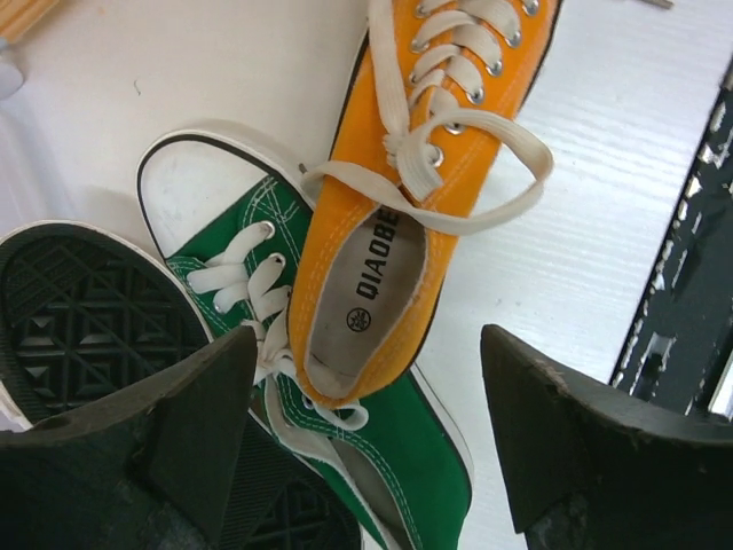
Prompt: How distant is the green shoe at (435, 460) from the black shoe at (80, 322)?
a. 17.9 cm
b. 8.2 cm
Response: a

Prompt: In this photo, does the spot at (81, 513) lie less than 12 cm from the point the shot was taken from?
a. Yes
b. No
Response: a

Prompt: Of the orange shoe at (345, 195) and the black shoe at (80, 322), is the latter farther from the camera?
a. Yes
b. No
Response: a

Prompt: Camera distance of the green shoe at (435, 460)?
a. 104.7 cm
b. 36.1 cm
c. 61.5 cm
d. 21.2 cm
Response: d

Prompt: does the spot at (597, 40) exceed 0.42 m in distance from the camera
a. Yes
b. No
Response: b

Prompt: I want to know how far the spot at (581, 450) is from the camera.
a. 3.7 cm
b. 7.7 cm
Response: b

